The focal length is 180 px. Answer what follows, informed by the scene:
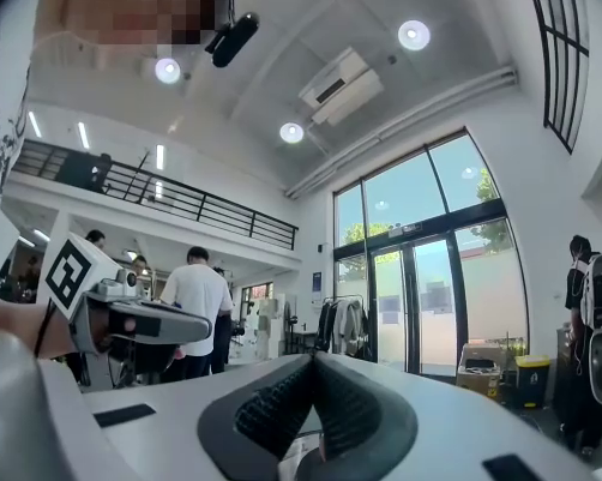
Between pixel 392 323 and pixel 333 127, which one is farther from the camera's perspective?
pixel 333 127

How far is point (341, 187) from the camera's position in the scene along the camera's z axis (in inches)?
242.74

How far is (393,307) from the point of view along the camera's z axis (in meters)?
3.57

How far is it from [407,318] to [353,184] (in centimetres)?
442.7

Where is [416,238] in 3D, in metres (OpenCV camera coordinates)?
(2.590, -0.110, 3.640)

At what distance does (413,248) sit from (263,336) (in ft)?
16.84

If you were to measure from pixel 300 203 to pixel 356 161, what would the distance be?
9.096 feet

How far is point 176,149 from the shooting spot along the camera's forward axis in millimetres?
4958

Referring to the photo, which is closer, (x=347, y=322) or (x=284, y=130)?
(x=347, y=322)

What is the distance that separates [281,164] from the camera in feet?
22.81

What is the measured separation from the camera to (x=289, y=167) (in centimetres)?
714.6

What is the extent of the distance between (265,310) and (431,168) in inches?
254.45

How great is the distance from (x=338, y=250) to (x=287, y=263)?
1793mm

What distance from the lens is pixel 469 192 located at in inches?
117.88

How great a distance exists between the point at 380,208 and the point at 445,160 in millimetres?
2099

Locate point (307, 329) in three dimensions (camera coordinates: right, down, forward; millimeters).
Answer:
(186, 2668, 5023)

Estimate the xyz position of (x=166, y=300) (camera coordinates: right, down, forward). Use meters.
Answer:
(-1.266, 0.520, 1.409)

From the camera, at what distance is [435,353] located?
2.55 meters

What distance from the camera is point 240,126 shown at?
18.948ft

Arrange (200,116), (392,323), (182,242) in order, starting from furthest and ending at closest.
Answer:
(200,116)
(182,242)
(392,323)

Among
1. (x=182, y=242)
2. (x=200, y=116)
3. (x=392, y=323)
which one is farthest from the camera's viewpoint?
(x=200, y=116)

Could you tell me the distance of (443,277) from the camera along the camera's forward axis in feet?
9.74

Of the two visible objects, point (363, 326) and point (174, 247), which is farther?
point (174, 247)
